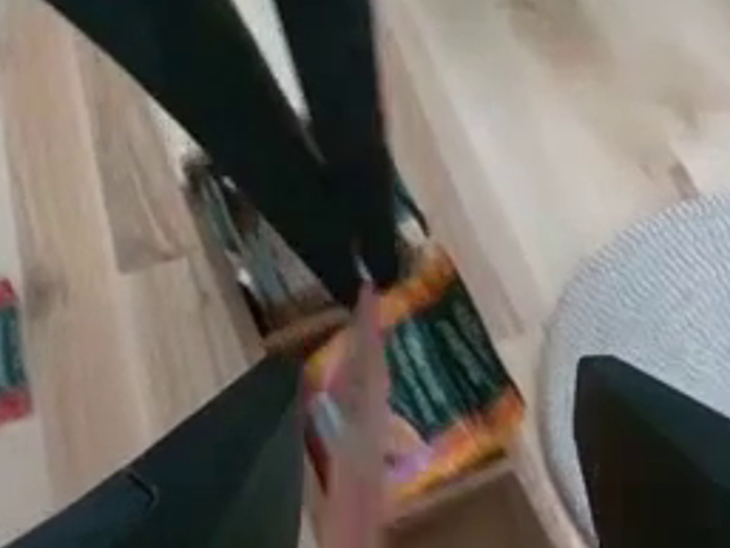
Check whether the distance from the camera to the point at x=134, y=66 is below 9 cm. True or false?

false

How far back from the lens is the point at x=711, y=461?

7.8 cm

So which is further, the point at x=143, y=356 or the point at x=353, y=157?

the point at x=143, y=356

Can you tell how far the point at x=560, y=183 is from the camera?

42.7 cm

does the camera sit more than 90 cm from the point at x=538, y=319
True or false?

false

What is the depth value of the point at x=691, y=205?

40.9 cm

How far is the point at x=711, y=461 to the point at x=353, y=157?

5.8 cm

